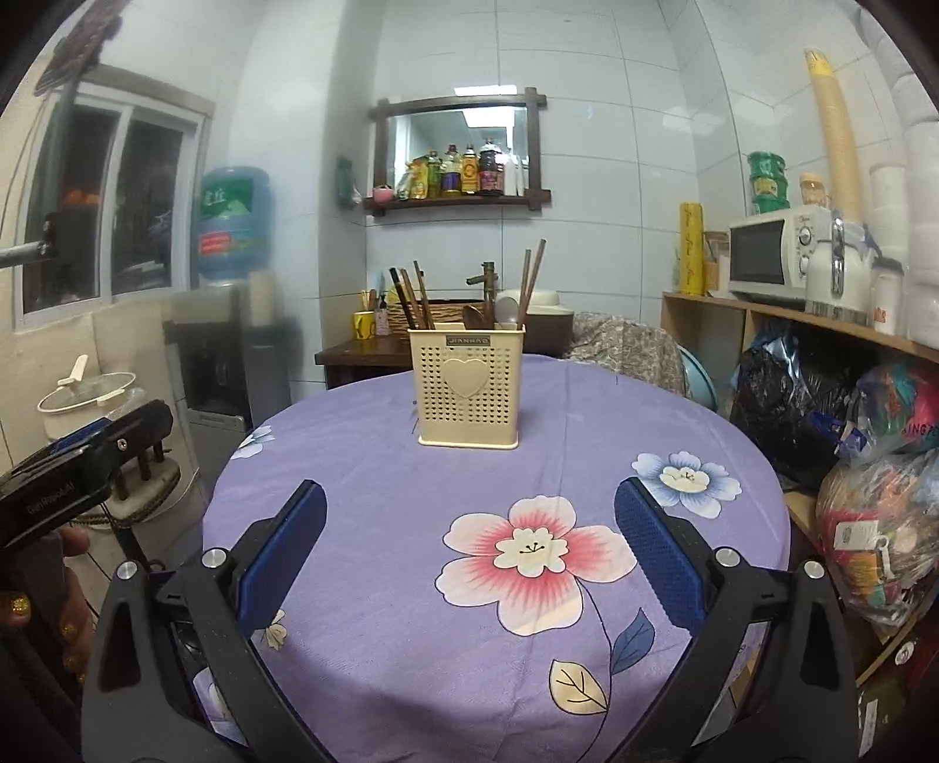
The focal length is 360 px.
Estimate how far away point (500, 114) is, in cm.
125.0
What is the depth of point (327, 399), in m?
0.65
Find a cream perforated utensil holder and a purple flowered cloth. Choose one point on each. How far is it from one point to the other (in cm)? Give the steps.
Cream perforated utensil holder: pixel (468, 389), depth ~ 44.6 cm
Purple flowered cloth: pixel (499, 529), depth ~ 30.8 cm
Gap across the image ~ 12.7 cm
Depth gap = 44.6 - 30.8 = 13.8 cm
Straight-line distance = sqrt(gap across the image**2 + depth gap**2) = sqrt(12.7**2 + 13.8**2) = 18.8 cm
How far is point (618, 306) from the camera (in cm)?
140.6
